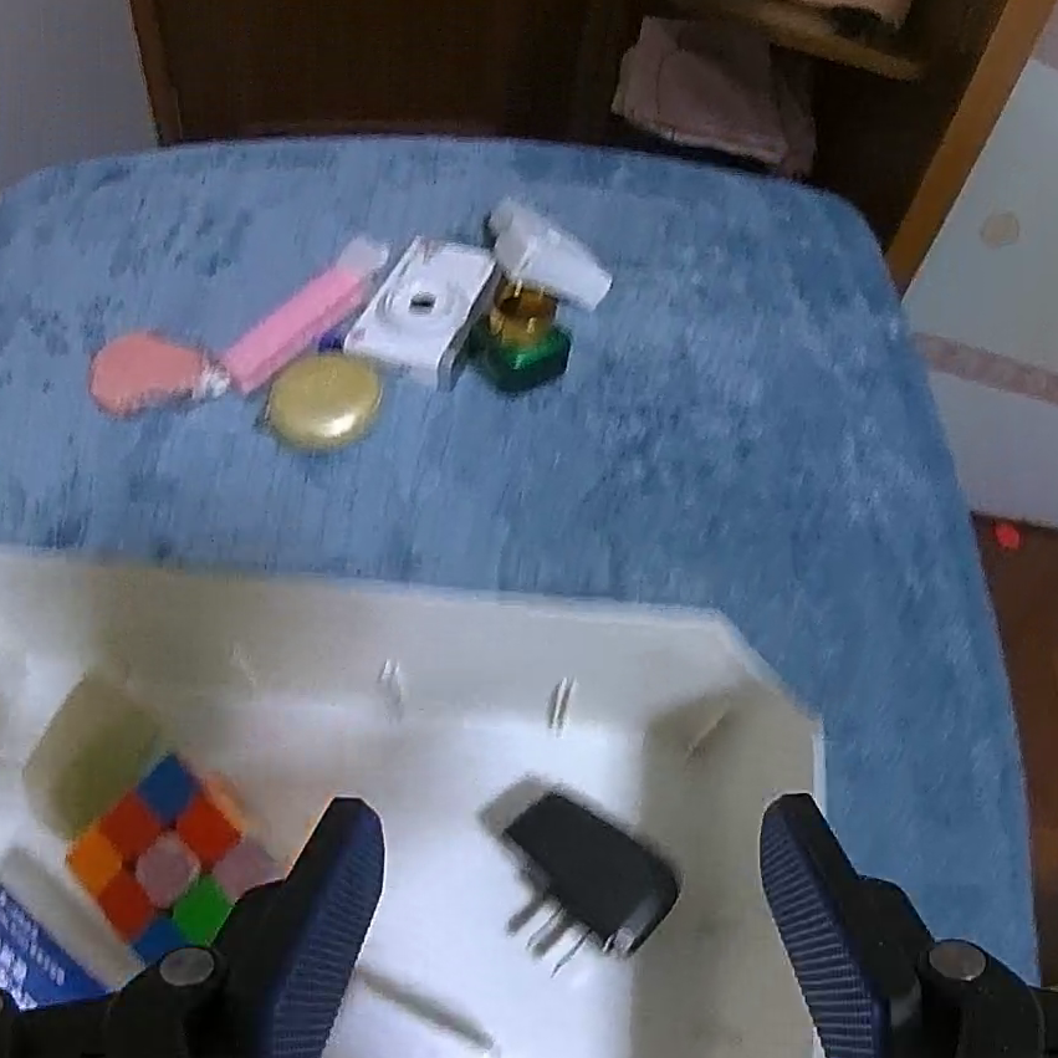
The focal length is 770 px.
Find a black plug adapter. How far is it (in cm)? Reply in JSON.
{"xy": [589, 879], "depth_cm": 23.0}
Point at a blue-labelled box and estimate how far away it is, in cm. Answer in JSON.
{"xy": [18, 960], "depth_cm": 18.3}
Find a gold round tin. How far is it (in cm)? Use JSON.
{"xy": [322, 403], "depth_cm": 31.3}
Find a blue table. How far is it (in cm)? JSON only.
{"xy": [689, 481], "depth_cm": 33.0}
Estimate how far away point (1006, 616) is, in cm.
110.4
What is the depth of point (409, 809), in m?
0.256
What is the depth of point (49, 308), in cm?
34.2
